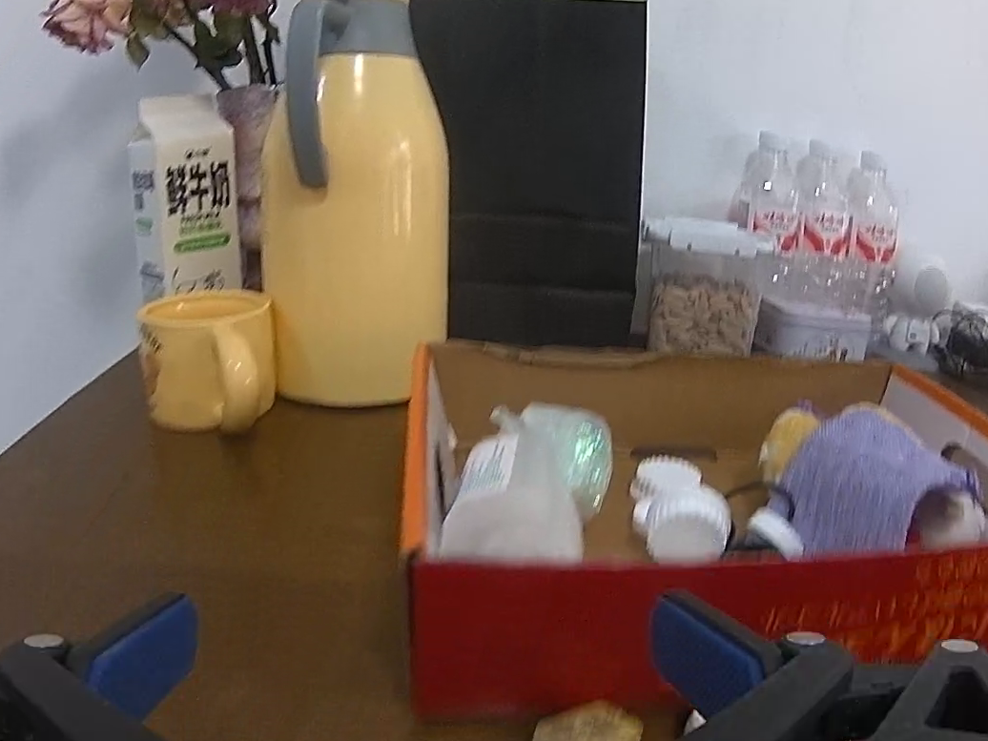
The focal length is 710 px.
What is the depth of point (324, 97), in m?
0.437
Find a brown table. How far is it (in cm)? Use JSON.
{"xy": [201, 510], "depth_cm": 37.2}
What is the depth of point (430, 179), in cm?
48.2
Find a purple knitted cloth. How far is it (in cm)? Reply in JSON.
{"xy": [860, 489], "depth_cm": 27.3}
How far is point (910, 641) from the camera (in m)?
0.223
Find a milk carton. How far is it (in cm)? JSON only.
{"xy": [186, 200], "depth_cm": 54.0}
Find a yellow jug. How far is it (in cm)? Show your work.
Location: (355, 234)
Endpoints: (263, 185), (448, 187)
Size in pixels = √((448 - 263)² + (187 - 185)²) = 185 px
True size ≈ 13.3 cm
Distance from the camera = focal length × true size / size in pixels = 710 × 13.3 / 185 = 51.0 cm
